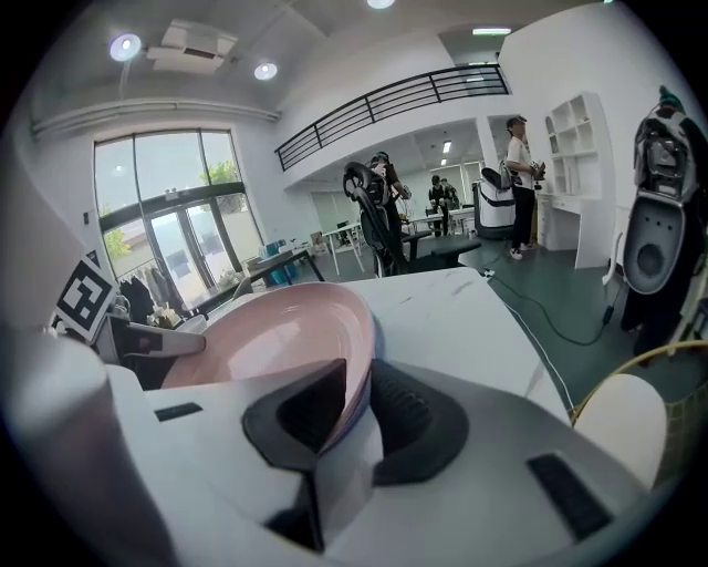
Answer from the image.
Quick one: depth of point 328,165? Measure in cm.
It's roughly 370.5 centimetres from the lens.
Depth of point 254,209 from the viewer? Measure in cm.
About 378.3 centimetres.
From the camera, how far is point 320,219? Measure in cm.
That's 594.4 centimetres.
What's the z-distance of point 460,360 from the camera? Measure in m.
It's roughly 0.141 metres from the lens.
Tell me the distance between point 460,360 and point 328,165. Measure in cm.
I get 473.2 centimetres.
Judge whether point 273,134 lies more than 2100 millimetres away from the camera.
Yep
